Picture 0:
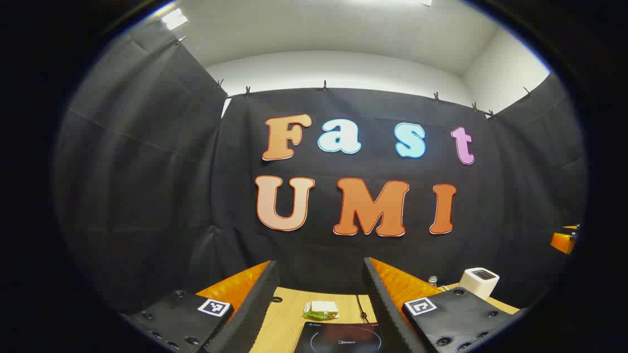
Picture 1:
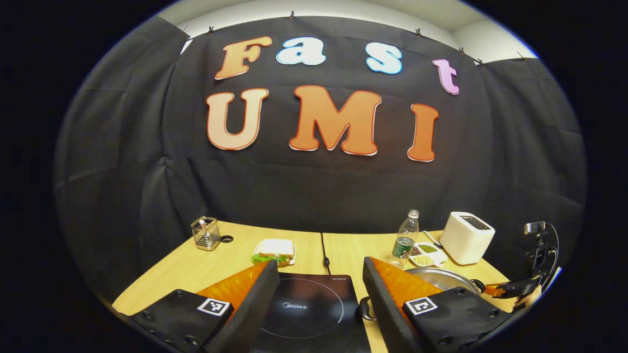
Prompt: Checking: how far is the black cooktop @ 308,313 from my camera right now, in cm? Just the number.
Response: 26.0

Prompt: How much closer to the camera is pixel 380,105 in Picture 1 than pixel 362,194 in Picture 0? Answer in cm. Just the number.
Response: 17.0

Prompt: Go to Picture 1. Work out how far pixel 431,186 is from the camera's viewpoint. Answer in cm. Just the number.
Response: 79.7

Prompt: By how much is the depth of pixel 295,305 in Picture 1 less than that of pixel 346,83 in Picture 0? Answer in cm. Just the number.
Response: 93.0

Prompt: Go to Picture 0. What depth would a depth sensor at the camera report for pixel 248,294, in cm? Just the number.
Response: 8.7

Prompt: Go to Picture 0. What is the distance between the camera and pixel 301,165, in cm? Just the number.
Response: 100.4

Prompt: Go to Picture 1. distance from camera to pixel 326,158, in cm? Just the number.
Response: 79.4

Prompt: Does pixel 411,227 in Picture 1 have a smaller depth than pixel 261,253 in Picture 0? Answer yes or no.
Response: Yes

